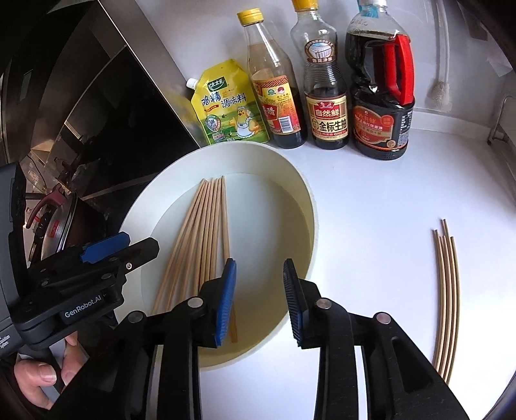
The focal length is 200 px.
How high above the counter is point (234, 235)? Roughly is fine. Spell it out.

One inch.

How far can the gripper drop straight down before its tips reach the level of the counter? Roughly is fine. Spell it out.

Four inches.

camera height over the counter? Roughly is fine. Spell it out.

Nine inches.

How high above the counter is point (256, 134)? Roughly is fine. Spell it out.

One inch.

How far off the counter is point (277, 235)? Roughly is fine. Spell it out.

One inch.

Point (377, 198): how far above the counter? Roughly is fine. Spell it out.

Zero inches.

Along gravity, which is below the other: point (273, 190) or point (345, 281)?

Point (345, 281).

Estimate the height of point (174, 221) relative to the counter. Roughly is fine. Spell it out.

One inch.

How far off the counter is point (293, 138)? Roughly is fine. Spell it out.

One inch.

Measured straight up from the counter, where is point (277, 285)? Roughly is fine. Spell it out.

One inch.

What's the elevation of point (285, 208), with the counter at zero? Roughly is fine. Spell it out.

One inch.

